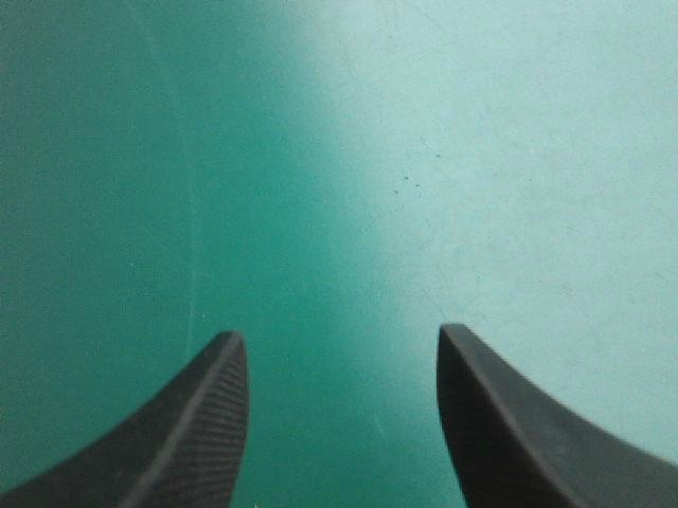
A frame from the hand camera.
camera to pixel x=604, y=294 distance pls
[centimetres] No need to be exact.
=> 35
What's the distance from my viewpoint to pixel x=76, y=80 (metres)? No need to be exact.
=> 0.49
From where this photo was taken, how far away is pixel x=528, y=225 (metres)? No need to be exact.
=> 0.37
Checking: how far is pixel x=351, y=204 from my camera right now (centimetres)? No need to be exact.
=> 40
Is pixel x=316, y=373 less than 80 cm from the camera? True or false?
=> true
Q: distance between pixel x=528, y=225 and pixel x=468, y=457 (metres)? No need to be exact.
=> 0.30
